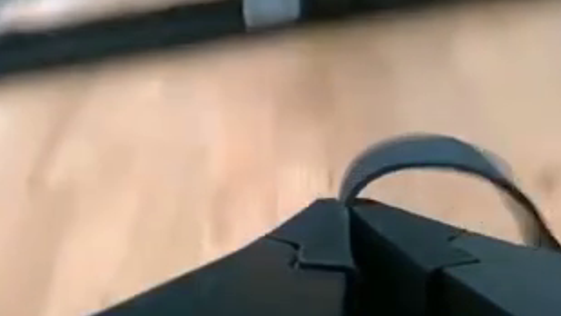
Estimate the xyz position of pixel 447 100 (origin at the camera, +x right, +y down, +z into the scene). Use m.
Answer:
(0.119, -0.041, 0.417)

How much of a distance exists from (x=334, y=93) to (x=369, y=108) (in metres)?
0.032

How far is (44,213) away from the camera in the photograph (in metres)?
0.408

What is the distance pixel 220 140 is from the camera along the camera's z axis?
1.410 ft

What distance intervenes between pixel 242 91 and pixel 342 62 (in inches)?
3.32

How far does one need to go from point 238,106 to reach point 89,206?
0.433ft

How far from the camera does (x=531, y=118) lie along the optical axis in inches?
15.26

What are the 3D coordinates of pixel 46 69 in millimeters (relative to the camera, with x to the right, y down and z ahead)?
(-219, -83, 545)

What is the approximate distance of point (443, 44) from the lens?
1.535 ft

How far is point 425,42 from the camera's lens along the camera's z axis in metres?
0.475

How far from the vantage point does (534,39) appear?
1.475 ft

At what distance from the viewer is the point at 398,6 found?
512mm

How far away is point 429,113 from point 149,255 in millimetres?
210

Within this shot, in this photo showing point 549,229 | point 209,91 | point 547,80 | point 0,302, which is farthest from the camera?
point 209,91

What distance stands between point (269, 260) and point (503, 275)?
0.092 ft

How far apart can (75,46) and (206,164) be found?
0.219 meters

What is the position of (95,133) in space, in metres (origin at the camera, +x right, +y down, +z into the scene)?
(-0.146, -0.020, 0.464)

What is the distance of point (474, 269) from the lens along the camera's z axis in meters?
0.070

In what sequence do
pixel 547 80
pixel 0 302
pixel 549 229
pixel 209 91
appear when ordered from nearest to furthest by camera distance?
pixel 549 229
pixel 0 302
pixel 547 80
pixel 209 91

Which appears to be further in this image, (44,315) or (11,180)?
(11,180)

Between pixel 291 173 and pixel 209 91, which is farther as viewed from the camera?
pixel 209 91

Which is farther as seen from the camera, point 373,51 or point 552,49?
point 373,51

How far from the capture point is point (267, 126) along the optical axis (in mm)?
432
